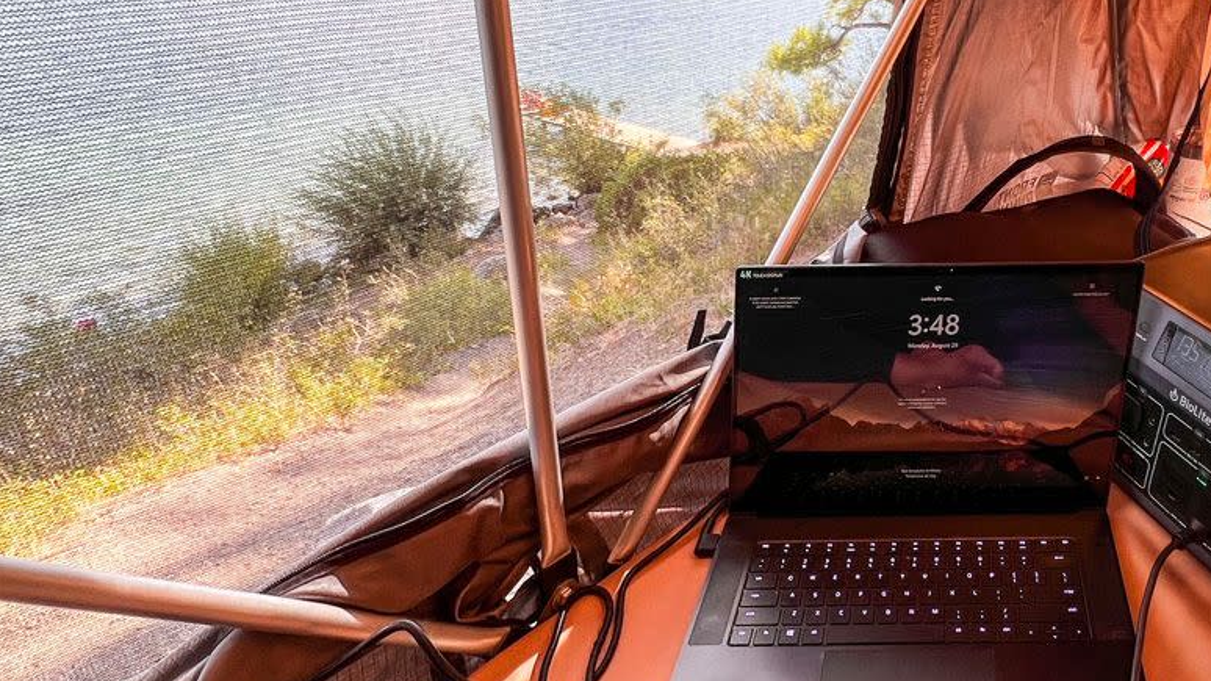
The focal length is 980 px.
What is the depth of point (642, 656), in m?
0.784
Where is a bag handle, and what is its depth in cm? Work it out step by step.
Location: (1075, 147)
Edge pixels: (972, 198), (1153, 168)
Apparent span = sqrt((1153 - 972)**2 + (198 - 168)**2) = 183 px
Physical span ~ 22.9 cm
Depth = focal length * physical span / apparent span = 980 * 22.9 / 183 = 122.6 cm
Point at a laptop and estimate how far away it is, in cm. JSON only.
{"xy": [917, 522], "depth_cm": 85.2}
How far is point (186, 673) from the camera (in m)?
0.679
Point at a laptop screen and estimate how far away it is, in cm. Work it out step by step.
Location: (928, 385)
Edge pixels: (734, 398), (1122, 373)
Apparent span = sqrt((1122 - 734)**2 + (398 - 373)**2) = 389 px
Physical span ~ 32.6 cm
Depth = focal length * physical span / apparent span = 980 * 32.6 / 389 = 82.1 cm
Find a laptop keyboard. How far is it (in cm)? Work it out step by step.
Location: (909, 592)
Edge pixels: (740, 595), (1078, 589)
Apparent span = sqrt((1078 - 740)**2 + (595 - 589)**2) = 338 px
Physical span ~ 27.4 cm
Depth = focal length * physical span / apparent span = 980 * 27.4 / 338 = 79.4 cm
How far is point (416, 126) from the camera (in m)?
0.751
